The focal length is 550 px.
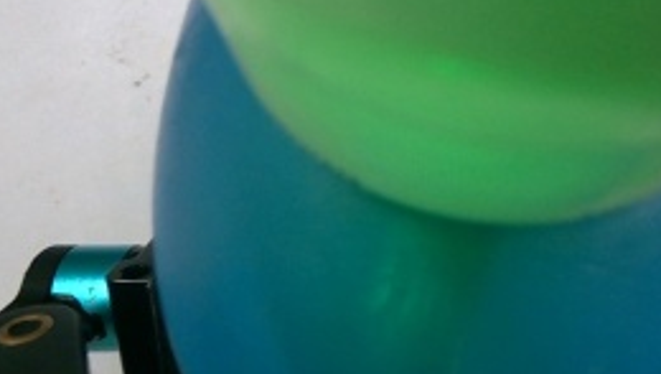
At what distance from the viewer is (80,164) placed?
22.7 centimetres

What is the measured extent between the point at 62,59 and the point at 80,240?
3.35 inches

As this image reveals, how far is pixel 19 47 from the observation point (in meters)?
0.250

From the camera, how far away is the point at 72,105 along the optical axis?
237 millimetres

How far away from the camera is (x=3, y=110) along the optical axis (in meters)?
0.240

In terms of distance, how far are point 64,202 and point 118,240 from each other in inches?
1.13

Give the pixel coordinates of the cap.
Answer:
(530, 21)

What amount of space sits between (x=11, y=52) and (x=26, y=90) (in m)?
0.023

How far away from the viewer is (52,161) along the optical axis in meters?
0.229

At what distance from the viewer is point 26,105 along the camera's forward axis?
239mm

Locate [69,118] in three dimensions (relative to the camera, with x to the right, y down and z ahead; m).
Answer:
(-0.109, -0.029, 0.235)

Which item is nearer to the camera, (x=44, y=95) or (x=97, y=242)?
(x=97, y=242)

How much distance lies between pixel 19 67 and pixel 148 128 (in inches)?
2.79

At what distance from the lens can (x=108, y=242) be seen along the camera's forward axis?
0.706 feet

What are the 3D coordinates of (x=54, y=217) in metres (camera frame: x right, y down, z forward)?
(-0.108, 0.012, 0.221)

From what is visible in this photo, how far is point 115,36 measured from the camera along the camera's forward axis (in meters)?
0.247

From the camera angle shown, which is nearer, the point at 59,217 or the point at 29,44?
the point at 59,217

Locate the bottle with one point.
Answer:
(479, 337)
